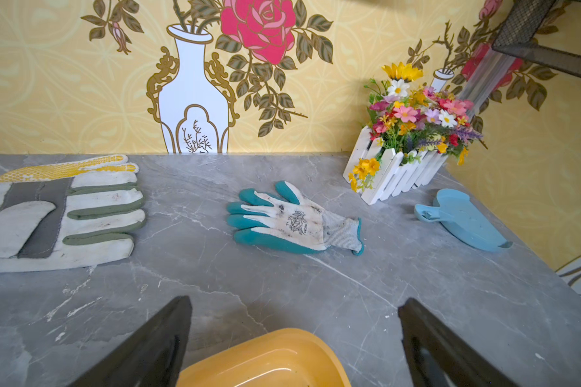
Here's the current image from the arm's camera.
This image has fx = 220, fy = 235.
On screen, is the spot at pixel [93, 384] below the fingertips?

Yes.

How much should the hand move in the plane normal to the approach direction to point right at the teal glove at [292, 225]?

It's 0.3 cm right and 12.3 cm down in the gripper's frame.

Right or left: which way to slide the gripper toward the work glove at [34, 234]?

That's left.

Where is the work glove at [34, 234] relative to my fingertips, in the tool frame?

In the gripper's own frame, the offset from the fingertips to the work glove at [34, 234] is 32.4 cm left, 8.7 cm down and 15.7 cm forward.

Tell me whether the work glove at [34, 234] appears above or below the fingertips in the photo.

The work glove at [34, 234] appears above the fingertips in the photo.

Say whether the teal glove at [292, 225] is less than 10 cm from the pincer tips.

No.

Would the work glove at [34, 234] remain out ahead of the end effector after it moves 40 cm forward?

No.

